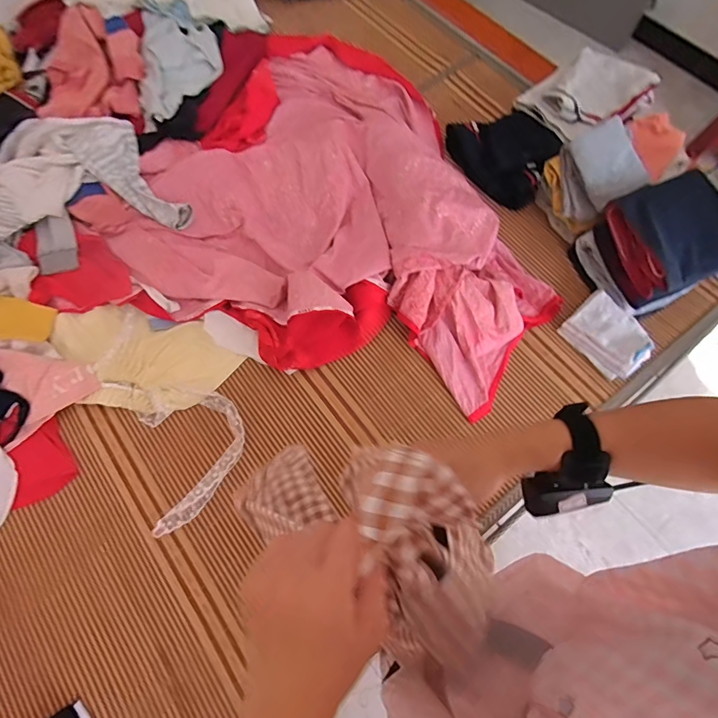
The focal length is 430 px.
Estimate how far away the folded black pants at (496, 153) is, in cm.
103.4
